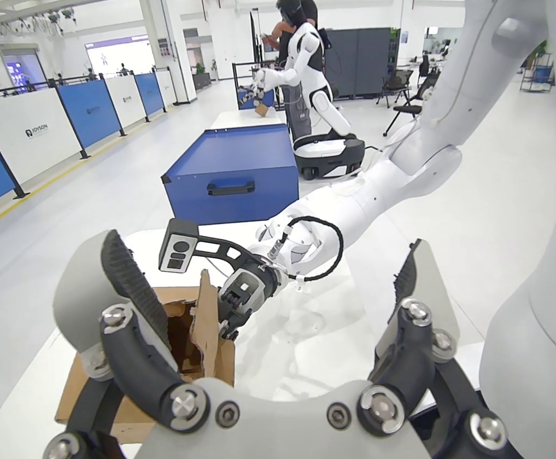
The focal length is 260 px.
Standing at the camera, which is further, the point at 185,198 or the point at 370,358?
the point at 185,198

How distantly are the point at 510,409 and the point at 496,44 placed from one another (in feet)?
1.461

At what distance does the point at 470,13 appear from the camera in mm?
294

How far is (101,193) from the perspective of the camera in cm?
275.9

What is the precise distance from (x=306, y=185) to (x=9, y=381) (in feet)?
7.854

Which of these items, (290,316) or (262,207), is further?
(262,207)

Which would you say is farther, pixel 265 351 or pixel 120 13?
pixel 120 13

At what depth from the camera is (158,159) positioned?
3.618 metres

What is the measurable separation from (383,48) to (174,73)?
4.750 metres

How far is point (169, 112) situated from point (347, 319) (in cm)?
736.6

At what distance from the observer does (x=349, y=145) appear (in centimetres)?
246.8

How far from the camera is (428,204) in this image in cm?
209.1

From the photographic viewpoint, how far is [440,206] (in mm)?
2060

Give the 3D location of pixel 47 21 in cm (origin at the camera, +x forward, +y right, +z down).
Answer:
(510.2, -485.6, -438.0)

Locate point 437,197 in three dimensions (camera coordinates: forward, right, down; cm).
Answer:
(217.7, 135.2, -27.4)

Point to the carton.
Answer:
(214,343)

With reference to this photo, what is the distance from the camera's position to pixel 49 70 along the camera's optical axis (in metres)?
5.372

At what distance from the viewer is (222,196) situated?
79.4cm
